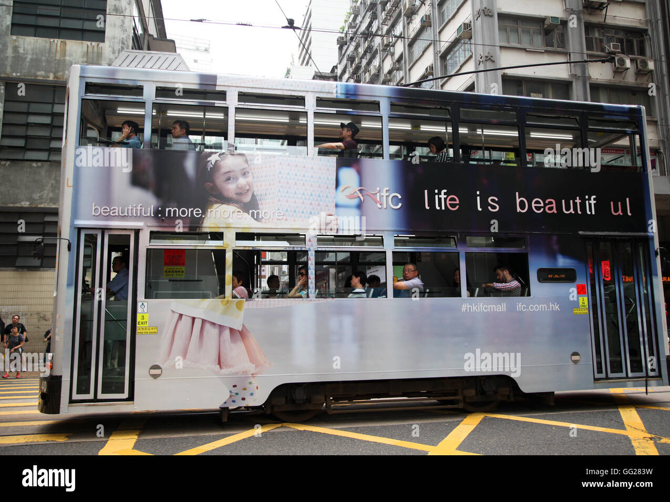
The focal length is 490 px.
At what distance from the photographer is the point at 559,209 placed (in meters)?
7.19

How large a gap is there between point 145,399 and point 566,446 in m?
4.79

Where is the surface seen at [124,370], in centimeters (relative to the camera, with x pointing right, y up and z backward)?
(-251, -143, -588)

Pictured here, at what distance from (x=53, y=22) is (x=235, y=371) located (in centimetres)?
1576

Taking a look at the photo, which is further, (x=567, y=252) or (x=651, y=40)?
(x=651, y=40)

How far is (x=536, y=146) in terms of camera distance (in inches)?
293

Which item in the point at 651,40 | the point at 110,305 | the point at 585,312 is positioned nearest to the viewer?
the point at 110,305

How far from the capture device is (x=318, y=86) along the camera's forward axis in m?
6.53

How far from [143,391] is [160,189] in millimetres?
2452

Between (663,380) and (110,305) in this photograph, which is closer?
(110,305)

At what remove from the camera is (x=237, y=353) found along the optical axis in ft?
19.9

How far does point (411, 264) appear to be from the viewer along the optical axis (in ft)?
21.8

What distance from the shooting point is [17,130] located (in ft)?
51.6

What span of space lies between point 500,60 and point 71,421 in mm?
19369

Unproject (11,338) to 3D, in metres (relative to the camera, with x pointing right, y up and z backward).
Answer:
(-8.81, -2.40, -13.44)

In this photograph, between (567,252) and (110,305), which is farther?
(567,252)

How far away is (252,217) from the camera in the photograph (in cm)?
621

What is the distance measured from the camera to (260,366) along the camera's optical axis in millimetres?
6075

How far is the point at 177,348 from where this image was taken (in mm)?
5939

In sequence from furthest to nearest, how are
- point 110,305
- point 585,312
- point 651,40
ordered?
point 651,40
point 585,312
point 110,305

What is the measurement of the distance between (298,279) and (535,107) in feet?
14.3

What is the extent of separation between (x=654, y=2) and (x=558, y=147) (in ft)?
62.7

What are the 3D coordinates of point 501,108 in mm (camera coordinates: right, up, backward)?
(2422, 2074, -7156)
